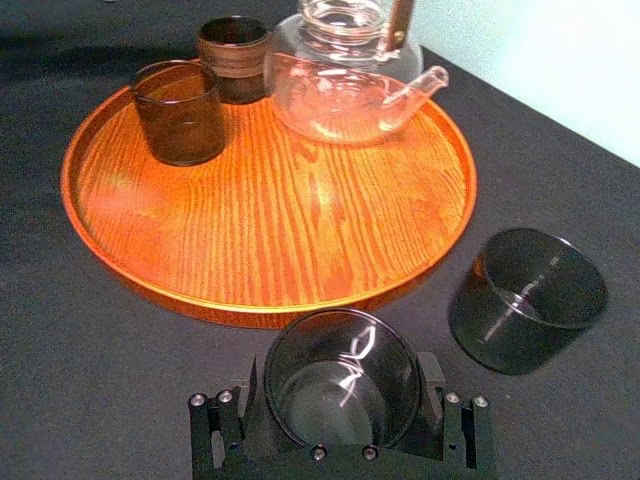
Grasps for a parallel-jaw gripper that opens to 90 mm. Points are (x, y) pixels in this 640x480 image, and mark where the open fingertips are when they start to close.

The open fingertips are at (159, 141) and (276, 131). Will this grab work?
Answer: No

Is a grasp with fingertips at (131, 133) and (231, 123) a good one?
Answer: Yes

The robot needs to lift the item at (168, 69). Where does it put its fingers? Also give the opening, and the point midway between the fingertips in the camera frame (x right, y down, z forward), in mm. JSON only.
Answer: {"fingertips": [[125, 123], [234, 107]], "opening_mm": 87, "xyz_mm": [-115, -108, 322]}

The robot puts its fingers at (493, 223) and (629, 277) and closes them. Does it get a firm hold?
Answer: No

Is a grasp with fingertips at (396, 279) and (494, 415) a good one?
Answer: No

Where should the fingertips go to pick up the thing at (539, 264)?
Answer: [[455, 258], [593, 354]]

